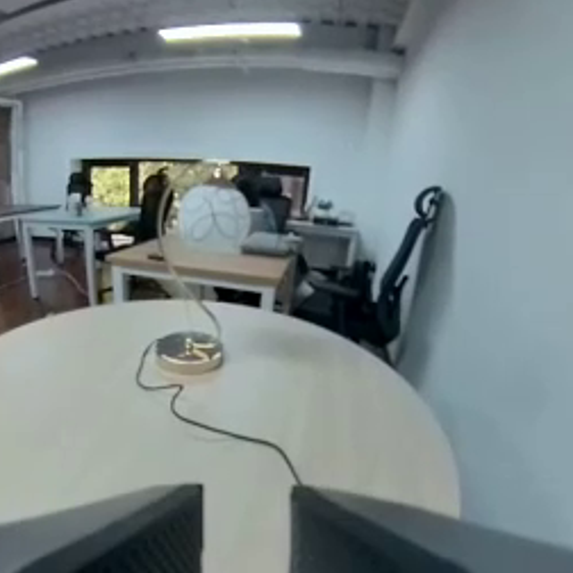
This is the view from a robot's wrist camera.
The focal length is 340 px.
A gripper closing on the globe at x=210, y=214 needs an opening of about 11.8 centimeters.
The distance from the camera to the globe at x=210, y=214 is 54.0 centimeters.
